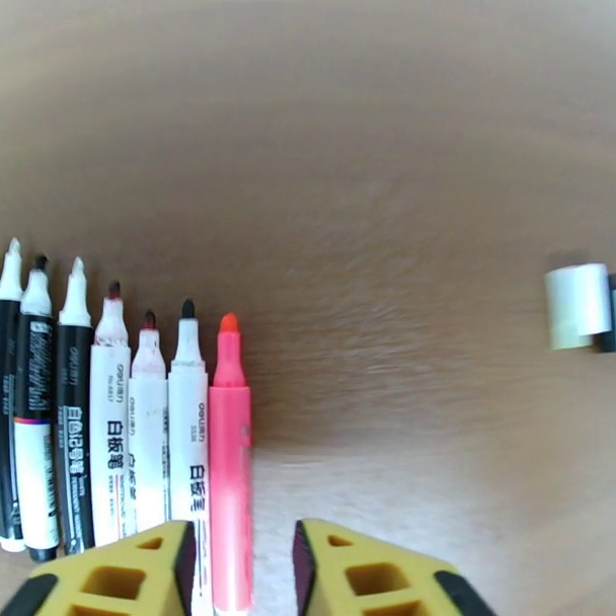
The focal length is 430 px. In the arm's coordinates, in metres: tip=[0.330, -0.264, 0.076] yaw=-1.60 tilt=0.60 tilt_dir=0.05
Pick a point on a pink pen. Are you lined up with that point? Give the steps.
Pink pen: pixel (230, 456)
Going straight down, the gripper lands at: (264, 467)
Error right in the image ≈ -0.012 m
Error up in the image ≈ 0.007 m
Image right, in the arm's axes = (cos(yaw), sin(yaw)) = (cos(-1.60), sin(-1.60)) = (-0.029, -1.000)
Image up, in the arm's axes = (-sin(yaw), cos(yaw)) = (1.000, -0.029)
Move = error right × image right + error up × image up = -0.012 × (-0.029, -1.000) + 0.007 × (1.000, -0.029) = (0.007, 0.012) m
New position = tip + move = (0.330, -0.264) + (0.007, 0.012) = (0.337, -0.252) m
Length of the move = √(0.007² + 0.012²) = 0.014 m
Lined up (within 0.02 m)? 0.014 < 0.02, so yes
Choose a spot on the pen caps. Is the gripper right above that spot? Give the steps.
Pen caps: pixel (579, 304)
Going straight down, the gripper lands at: (264, 467)
Error right in the image ≈ 0.143 m
Error up in the image ≈ 0.061 m
Image right, in the arm's axes = (cos(yaw), sin(yaw)) = (cos(-1.60), sin(-1.60)) = (-0.029, -1.000)
Image up, in the arm's axes = (-sin(yaw), cos(yaw)) = (1.000, -0.029)
Move = error right × image right + error up × image up = 0.143 × (-0.029, -1.000) + 0.061 × (1.000, -0.029) = (0.057, -0.145) m
New position = tip + move = (0.330, -0.264) + (0.057, -0.145) = (0.387, -0.409) m
Length of the move = √(0.057² + (-0.145)²) = 0.156 m
Lined up (within 0.02 m)? 0.156 ≥ 0.02, so no
